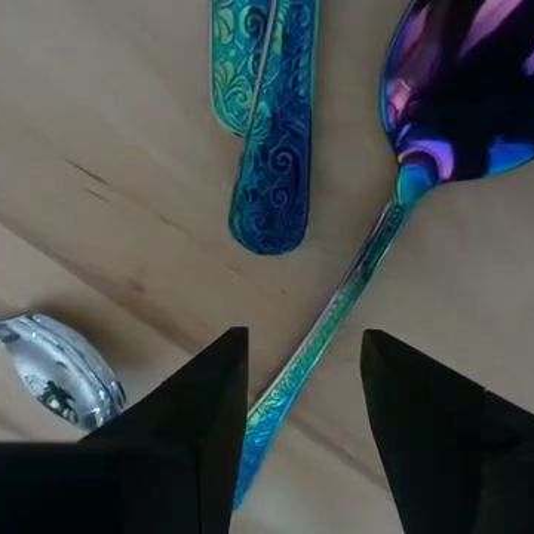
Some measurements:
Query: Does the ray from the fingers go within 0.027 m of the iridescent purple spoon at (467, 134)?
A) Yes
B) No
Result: B) No
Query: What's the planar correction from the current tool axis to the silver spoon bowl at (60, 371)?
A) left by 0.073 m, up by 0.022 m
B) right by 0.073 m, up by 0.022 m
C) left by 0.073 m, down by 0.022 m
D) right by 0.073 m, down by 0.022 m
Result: C) left by 0.073 m, down by 0.022 m
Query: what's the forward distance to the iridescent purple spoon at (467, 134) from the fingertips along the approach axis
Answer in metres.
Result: 0.008 m.
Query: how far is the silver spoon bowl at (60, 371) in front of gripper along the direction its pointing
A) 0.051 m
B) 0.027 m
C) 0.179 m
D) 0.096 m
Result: B) 0.027 m
